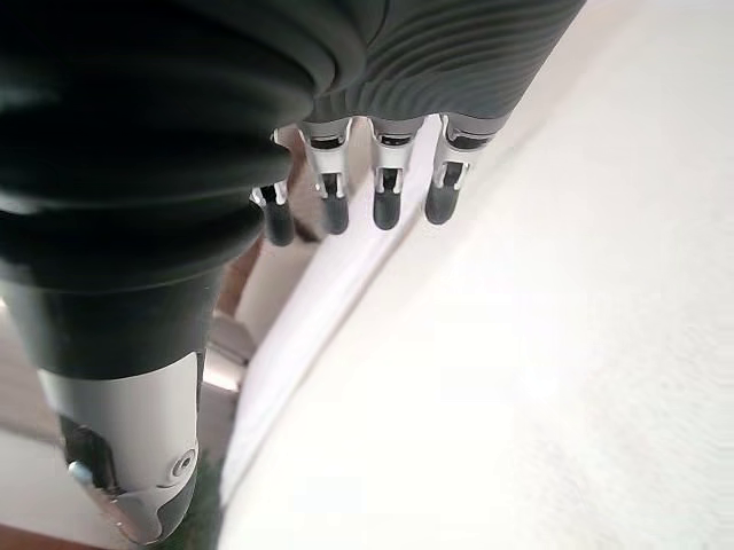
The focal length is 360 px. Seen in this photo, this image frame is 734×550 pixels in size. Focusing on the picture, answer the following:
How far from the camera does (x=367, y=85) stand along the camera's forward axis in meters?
0.089

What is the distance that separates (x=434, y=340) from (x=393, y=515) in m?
0.239

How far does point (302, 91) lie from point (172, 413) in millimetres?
60

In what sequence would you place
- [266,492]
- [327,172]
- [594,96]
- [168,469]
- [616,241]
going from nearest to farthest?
[168,469]
[327,172]
[616,241]
[594,96]
[266,492]

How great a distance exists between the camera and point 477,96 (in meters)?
0.096

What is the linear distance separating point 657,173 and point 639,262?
103 millimetres

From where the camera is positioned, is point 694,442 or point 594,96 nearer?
point 694,442

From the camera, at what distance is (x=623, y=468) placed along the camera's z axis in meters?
0.296

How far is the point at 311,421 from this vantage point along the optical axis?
0.798 meters

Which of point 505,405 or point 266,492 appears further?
point 266,492

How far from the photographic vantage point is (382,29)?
70 mm

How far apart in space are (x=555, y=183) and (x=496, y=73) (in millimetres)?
467

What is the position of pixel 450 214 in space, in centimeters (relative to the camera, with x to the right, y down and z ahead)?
(4.5, -3.6, 16.9)

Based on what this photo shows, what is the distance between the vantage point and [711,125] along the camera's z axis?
345mm

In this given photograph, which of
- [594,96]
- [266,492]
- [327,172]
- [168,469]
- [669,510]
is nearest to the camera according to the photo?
[168,469]

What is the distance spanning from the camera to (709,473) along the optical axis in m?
0.251

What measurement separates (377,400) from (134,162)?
0.600 meters

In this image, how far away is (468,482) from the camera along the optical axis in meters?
0.404

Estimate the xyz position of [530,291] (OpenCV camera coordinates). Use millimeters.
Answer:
(213, -2, 439)

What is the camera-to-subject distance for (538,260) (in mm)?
449

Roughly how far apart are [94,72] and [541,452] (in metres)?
0.418

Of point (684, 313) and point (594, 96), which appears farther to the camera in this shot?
point (594, 96)

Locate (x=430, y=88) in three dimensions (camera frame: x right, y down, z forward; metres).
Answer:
(0.020, -0.052, 0.092)
